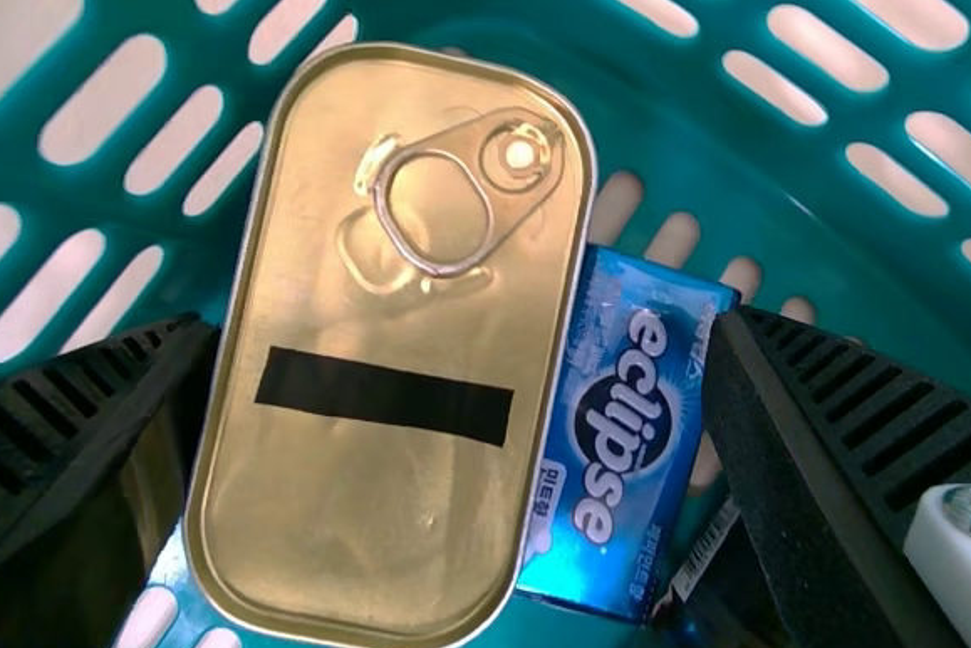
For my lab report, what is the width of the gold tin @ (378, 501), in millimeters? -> From the image, the width of the gold tin @ (378, 501) is estimated at 57 mm.
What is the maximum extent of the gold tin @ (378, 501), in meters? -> Lengthwise, the gold tin @ (378, 501) comes in at around 0.101 m.
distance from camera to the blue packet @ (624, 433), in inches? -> The blue packet @ (624, 433) appears at a camera distance of 5.5 in.
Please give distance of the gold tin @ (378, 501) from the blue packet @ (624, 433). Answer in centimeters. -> The blue packet @ (624, 433) lies at a distance from the gold tin @ (378, 501) of about 5.5 cm.
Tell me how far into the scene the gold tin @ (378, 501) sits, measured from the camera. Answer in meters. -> Looking through the camera, the gold tin @ (378, 501) is about 0.111 m away.
